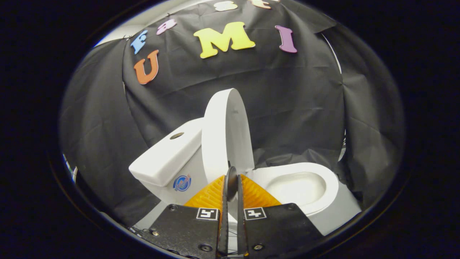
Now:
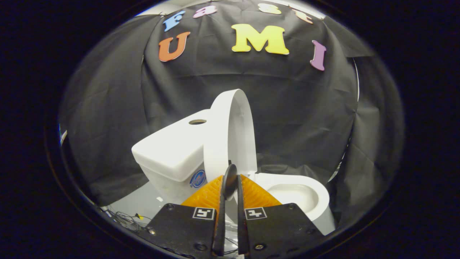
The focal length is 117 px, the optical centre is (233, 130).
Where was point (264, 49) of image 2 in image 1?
[230, 47]
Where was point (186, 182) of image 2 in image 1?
[169, 187]
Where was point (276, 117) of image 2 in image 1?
[264, 110]
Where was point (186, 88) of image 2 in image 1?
[172, 104]
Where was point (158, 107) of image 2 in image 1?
[153, 128]
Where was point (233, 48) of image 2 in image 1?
[201, 55]
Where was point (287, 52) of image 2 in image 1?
[254, 44]
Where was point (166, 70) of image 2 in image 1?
[149, 91]
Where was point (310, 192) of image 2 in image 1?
[317, 177]
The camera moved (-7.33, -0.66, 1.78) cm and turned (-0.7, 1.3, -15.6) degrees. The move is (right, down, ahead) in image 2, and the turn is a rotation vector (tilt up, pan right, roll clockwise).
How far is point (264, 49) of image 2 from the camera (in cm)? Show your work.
Same point in image 1: (230, 47)
Lens distortion: too large to triangulate
Depth by eye: about 63.1 cm
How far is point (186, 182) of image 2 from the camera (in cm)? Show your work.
Same point in image 1: (169, 187)
Lens distortion: too large to triangulate
Depth by eye: about 14.8 cm
